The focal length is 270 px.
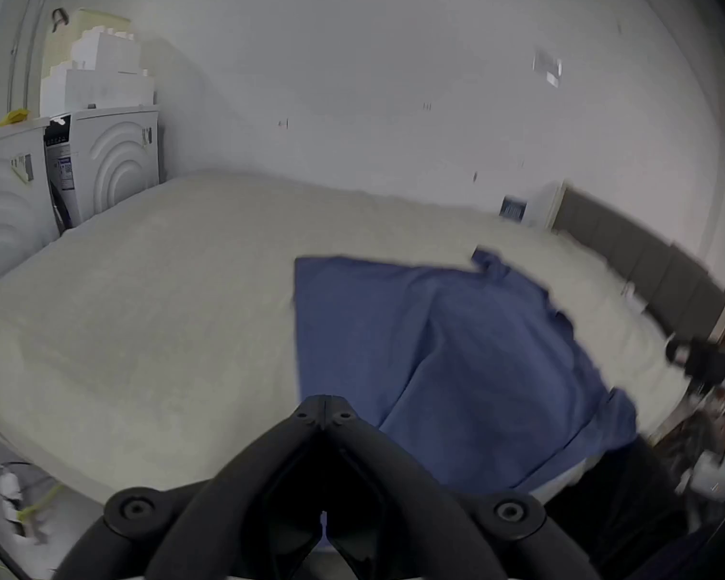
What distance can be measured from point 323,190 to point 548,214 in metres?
1.385

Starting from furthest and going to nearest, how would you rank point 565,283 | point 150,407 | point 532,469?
point 565,283, point 532,469, point 150,407

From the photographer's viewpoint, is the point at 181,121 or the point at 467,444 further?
the point at 181,121

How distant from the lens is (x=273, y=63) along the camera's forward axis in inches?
34.96

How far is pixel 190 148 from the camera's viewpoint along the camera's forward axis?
3.396ft

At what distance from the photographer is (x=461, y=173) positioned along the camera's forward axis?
50.29 inches

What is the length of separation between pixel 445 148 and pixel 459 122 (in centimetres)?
15.4

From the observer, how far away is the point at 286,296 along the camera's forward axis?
0.422 m

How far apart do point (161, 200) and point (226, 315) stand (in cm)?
60.6

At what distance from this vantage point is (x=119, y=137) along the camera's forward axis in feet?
2.004

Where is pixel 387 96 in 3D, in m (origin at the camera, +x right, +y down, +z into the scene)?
(0.141, -0.880, 1.039)

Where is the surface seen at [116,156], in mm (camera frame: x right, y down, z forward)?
(-883, -490, 630)

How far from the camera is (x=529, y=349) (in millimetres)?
434

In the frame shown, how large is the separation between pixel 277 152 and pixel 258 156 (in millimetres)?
93

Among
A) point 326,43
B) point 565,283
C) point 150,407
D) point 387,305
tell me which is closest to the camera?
point 150,407

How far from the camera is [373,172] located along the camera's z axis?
123.4 centimetres

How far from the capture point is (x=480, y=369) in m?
0.370

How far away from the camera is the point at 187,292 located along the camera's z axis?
0.369 metres

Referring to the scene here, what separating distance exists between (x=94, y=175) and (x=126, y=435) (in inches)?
35.85

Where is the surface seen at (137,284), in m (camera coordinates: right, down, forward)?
(-0.371, -0.005, 0.348)

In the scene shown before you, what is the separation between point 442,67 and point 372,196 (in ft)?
2.478

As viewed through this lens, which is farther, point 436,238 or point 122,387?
point 436,238

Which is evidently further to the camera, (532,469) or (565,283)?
(565,283)
